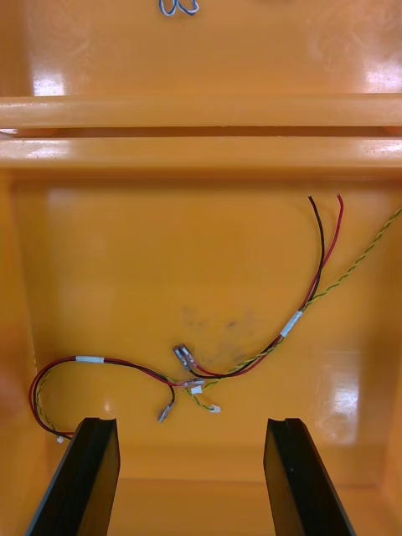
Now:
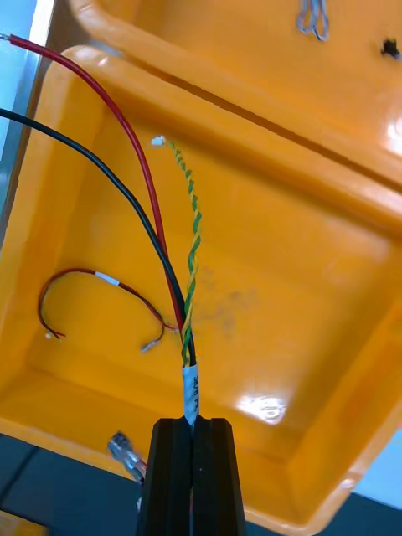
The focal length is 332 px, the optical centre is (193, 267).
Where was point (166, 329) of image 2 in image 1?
[175, 388]
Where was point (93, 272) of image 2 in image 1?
[74, 358]
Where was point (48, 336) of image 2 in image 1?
[59, 440]
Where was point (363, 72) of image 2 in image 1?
[258, 23]
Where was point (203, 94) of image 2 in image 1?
[70, 133]
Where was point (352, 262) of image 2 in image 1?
[348, 234]
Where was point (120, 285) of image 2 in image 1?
[106, 361]
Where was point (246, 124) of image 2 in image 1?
[132, 143]
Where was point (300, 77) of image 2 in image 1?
[190, 63]
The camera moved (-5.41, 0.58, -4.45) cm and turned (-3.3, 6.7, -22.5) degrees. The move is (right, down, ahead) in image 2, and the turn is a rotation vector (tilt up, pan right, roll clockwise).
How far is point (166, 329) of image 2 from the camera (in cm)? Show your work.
Match in image 1: (175, 388)
Lens distortion: small
Without the rotation = (175, 388) rotated by (3.3, -6.7, 22.5) degrees = (96, 346)
Shift in x = 96 - 166 = -70 px
Pixels from centre = 96 - 193 = -97 px
Depth = (focal length × move right - pixels from centre × move ahead) / shift = (332 × (-5.41) - (-97) × (-4.45)) / (-70) = (-1796.12 - 431.65) / (-70) = -2227.77 / (-70) = 31.8 cm
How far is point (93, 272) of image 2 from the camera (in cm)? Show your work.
Match in image 1: (74, 358)
Lens distortion: small
Without the rotation = (74, 358) rotated by (3.3, -6.7, 22.5) degrees = (7, 280)
Shift in x = 7 - 93 = -86 px
Pixels from centre = 7 - 193 = -186 px
Depth = (focal length × move right - pixels from centre × move ahead) / shift = (332 × (-5.41) - (-186) × (-4.45)) / (-86) = (-1796.12 - 827.7) / (-86) = -2623.82 / (-86) = 30.5 cm
